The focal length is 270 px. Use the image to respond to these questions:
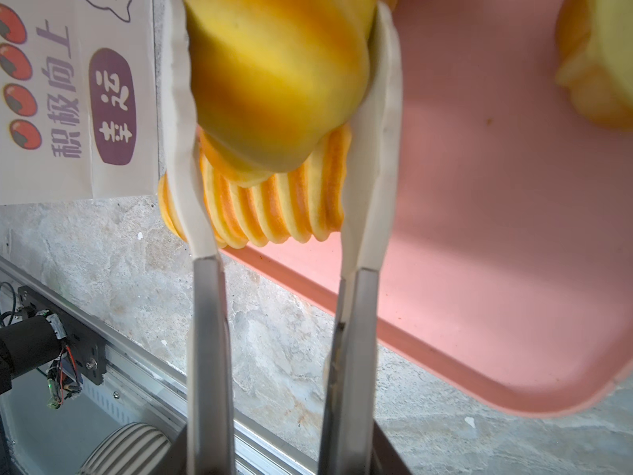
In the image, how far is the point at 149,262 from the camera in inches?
9.92

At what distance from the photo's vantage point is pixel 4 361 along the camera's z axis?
0.838 feet

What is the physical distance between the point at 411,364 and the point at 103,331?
14.07 inches

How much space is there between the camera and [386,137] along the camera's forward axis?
0.253ft

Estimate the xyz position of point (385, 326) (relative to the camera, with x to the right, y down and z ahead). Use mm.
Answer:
(43, 54, 175)

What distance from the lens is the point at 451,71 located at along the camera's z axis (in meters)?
0.147

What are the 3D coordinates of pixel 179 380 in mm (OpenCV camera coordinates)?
(-151, 146, 266)

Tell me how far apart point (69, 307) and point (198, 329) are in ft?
1.355

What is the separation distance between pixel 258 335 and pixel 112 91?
206 mm

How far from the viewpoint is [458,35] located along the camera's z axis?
14.4 centimetres

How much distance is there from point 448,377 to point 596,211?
10.1cm

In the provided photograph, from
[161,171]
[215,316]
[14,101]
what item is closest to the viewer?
[215,316]

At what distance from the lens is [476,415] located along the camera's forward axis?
17.3cm

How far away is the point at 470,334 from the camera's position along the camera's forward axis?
0.535 feet

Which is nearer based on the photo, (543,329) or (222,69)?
(222,69)

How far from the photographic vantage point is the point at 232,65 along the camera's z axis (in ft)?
0.246

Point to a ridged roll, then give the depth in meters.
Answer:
(271, 214), 0.149 meters

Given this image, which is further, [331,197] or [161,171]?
[161,171]
